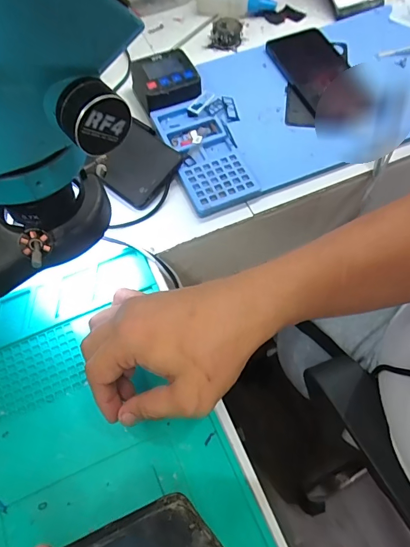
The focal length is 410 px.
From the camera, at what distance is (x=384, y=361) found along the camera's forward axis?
397 millimetres

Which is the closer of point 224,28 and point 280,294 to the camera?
point 280,294

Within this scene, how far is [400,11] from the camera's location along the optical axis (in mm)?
580

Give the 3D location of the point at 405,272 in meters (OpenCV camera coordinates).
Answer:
(0.154, 0.000, 0.314)

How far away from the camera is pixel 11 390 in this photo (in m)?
0.35

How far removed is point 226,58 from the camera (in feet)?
1.82

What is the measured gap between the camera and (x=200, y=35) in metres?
0.57

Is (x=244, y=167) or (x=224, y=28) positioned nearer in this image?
(x=244, y=167)

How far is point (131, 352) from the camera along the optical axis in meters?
0.26

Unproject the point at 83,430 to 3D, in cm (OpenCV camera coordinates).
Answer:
(-9.9, 12.9, 33.0)

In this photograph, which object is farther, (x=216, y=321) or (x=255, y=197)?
(x=255, y=197)

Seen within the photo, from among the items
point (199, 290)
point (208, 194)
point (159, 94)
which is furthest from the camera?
point (159, 94)

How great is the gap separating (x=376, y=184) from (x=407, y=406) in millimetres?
238

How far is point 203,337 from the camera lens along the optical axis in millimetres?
256

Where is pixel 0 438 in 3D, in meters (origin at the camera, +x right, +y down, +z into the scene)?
(-0.167, 0.135, 0.328)

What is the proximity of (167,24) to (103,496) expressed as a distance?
61.9 cm

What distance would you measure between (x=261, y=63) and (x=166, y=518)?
1.721ft

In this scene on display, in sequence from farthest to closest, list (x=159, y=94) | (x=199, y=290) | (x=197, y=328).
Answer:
(x=159, y=94) > (x=199, y=290) > (x=197, y=328)

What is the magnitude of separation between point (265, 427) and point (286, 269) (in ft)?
2.88

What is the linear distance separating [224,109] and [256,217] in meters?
0.15

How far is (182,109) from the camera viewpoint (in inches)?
18.99

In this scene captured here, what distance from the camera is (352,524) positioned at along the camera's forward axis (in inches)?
37.36
